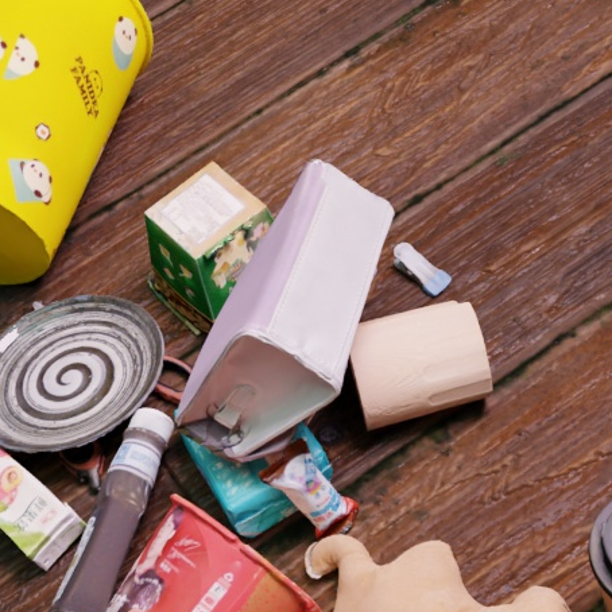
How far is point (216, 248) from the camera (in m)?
1.033
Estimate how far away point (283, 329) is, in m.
0.897
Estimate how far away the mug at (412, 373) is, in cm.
101.0
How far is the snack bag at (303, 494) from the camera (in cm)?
95.0
